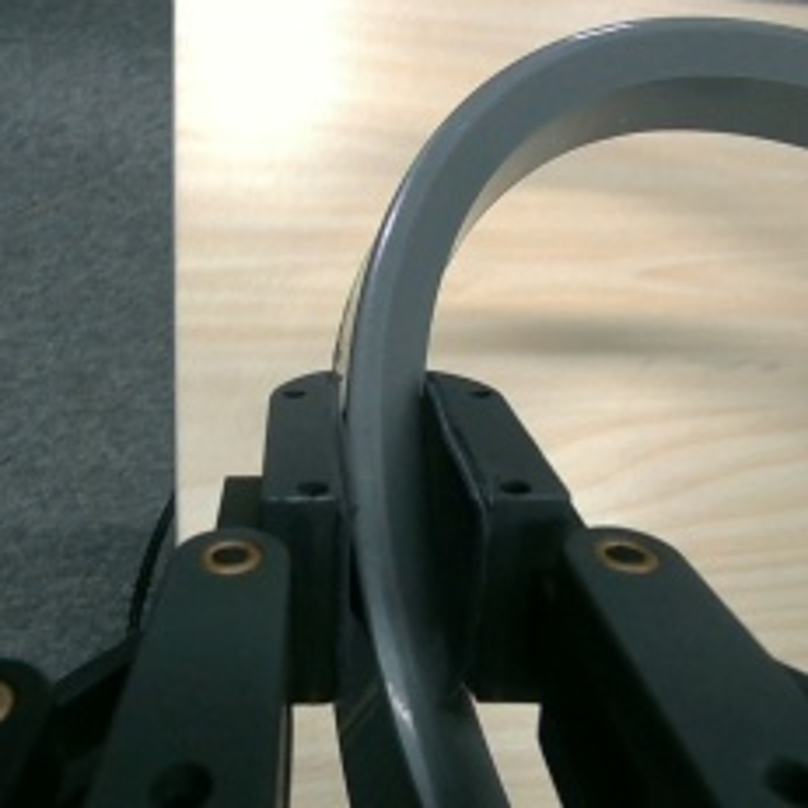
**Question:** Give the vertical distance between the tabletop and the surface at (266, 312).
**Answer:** 0.0in

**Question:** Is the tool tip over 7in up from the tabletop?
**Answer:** Nope

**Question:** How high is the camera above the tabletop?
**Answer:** 7.8in

